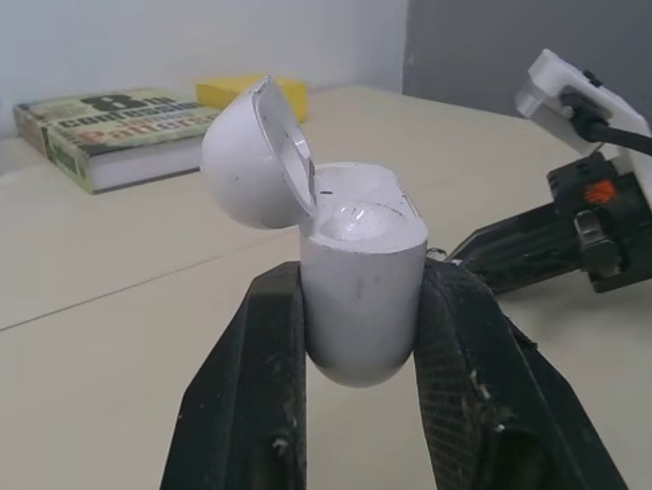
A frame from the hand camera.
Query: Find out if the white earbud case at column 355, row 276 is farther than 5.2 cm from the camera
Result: Yes
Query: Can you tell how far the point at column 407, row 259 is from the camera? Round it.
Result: About 8 cm
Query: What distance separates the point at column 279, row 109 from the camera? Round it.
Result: About 9 cm
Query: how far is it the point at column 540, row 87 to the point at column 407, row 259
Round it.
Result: About 18 cm
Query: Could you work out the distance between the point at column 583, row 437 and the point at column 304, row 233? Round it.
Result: About 5 cm
